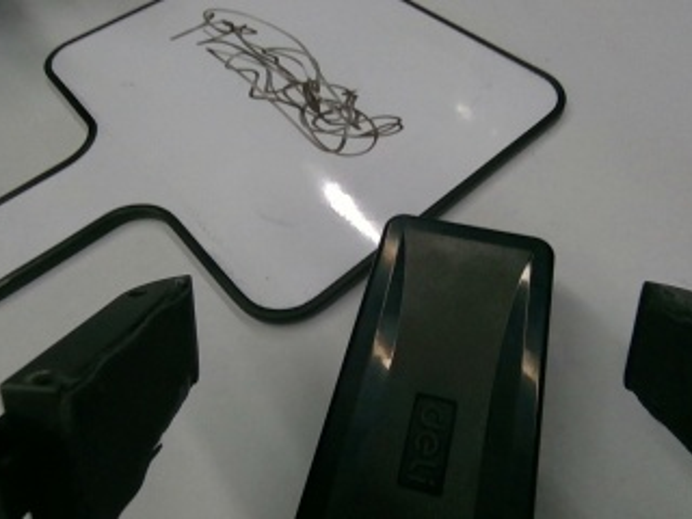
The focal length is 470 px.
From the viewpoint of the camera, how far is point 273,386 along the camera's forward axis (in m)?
0.14

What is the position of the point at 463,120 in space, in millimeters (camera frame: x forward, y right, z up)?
(190, 48, 57)

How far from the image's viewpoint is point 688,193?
16.7cm

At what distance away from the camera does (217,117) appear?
20.4cm

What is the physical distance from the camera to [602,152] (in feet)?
0.59

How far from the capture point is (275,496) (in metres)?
0.13

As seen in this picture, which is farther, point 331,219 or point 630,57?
point 630,57

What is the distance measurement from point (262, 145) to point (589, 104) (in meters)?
0.14

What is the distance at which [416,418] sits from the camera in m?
0.11

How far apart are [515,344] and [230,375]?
0.08m

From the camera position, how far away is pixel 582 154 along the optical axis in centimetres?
18.0

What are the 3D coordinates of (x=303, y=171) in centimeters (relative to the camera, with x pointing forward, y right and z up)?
(18.3, -1.6, 3.4)

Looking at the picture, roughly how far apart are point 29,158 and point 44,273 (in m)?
0.07

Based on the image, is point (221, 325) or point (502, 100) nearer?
point (221, 325)

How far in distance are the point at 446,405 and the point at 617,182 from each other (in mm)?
118

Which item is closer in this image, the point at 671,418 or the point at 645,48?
the point at 671,418

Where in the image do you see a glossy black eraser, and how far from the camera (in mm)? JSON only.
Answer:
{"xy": [440, 379], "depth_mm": 113}

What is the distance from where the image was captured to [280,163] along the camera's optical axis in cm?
18.7
